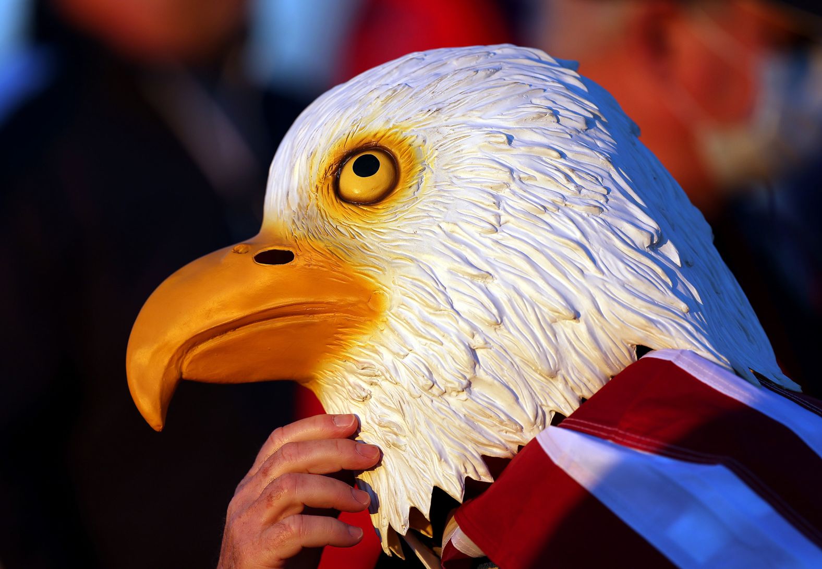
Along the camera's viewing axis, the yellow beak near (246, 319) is 24.5 inches out.
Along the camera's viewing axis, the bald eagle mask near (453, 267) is 23.8 inches out.
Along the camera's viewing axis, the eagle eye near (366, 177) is 25.1 inches out.
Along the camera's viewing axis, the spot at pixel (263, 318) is 24.7 inches out.
